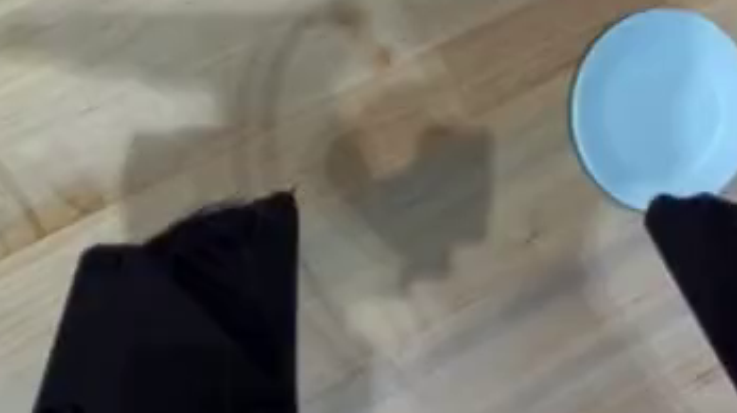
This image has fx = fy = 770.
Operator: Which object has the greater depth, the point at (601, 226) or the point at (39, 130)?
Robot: The point at (601, 226).
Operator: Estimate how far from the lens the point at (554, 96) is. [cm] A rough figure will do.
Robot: 44 centimeters.
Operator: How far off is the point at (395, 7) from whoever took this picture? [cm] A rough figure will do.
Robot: 41 centimeters.
